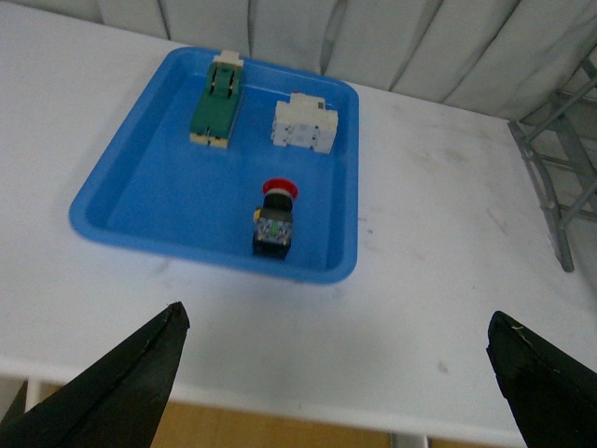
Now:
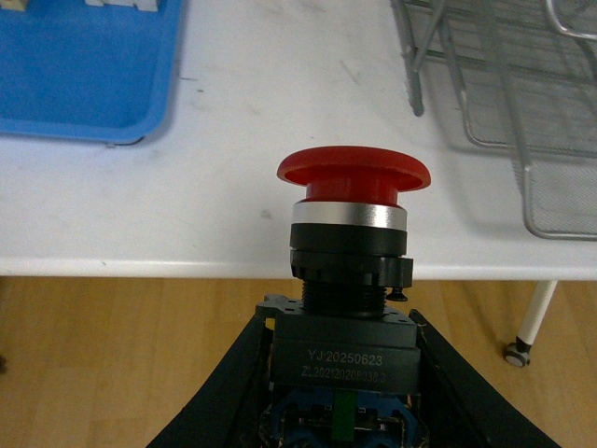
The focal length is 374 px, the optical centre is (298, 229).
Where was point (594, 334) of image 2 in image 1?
out of view
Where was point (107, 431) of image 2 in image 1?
out of view
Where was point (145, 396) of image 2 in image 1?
out of view
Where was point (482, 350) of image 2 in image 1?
out of view
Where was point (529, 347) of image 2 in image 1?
out of view
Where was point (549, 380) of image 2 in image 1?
out of view
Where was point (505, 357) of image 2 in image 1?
out of view
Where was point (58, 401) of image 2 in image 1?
out of view
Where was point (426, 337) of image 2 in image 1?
on the gripper
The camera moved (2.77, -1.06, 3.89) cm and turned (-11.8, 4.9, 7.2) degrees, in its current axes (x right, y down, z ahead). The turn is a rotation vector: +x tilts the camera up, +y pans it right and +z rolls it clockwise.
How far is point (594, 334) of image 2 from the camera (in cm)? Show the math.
Match in image 1: out of view, so can't triangulate
Depth ~ 117.4 cm
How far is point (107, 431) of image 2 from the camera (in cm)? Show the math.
Match in image 1: out of view, so can't triangulate
Depth ~ 86.2 cm
